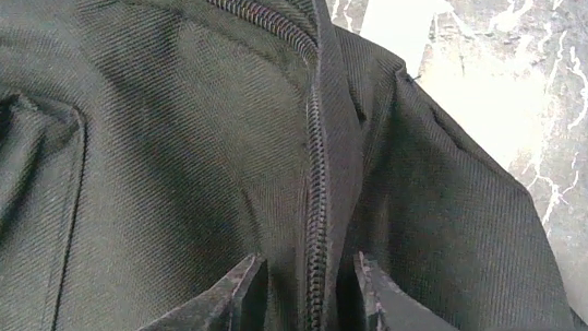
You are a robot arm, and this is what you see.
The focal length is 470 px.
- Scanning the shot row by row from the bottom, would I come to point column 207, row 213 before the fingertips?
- No.
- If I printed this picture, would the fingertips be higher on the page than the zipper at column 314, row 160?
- No.
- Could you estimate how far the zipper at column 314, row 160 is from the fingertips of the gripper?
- 3.4 centimeters.
